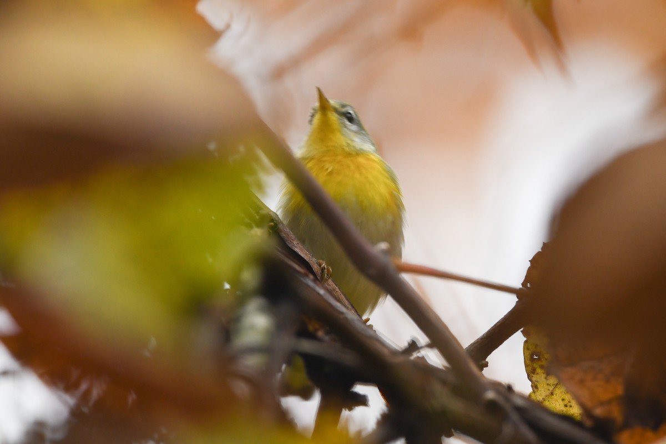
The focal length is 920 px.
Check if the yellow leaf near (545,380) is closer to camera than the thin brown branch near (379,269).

Nope

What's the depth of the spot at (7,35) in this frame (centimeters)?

25.4 cm

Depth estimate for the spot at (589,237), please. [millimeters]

274 mm

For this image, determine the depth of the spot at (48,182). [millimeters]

254 mm

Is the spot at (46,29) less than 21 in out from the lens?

Yep

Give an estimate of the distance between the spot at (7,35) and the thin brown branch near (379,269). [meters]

0.127 m

